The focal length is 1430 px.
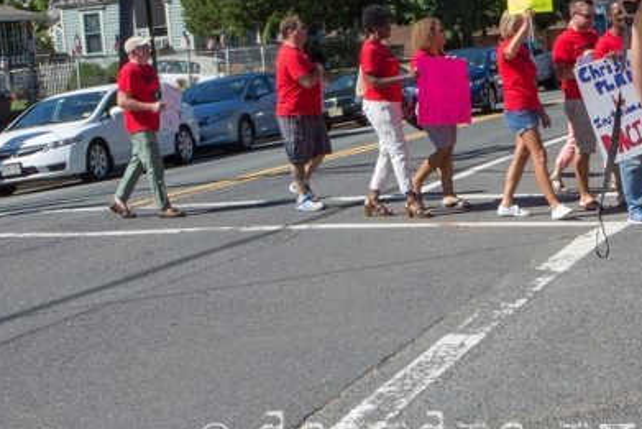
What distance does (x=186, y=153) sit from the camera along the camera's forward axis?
24940 millimetres

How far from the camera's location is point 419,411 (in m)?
6.12

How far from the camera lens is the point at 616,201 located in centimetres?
1271

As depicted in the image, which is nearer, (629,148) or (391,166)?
(629,148)

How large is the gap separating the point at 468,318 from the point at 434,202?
18.9 ft

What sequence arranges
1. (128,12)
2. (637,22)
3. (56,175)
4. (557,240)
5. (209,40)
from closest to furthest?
(637,22) < (557,240) < (56,175) < (128,12) < (209,40)

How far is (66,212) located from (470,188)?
450 cm

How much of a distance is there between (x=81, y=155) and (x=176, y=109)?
3.31 meters

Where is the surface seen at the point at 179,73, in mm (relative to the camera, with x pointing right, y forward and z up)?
(-4089, 42180, 4126)

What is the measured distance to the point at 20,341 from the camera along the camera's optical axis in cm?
861

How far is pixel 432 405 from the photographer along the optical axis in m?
6.20

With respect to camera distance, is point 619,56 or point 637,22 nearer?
point 637,22

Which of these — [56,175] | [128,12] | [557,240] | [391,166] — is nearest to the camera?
[557,240]

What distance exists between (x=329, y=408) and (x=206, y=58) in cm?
3941

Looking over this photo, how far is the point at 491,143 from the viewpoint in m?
21.3

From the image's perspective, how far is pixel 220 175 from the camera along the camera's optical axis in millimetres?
19850

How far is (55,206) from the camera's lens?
1735cm

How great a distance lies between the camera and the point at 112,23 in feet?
202

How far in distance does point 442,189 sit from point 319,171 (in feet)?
14.3

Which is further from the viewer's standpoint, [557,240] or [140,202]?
[140,202]

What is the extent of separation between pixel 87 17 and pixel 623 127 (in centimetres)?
5418

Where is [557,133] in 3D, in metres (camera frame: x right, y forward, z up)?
(3.52, 21.09, 1.20)

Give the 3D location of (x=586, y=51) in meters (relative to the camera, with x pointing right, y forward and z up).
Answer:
(2.20, 11.69, 1.35)
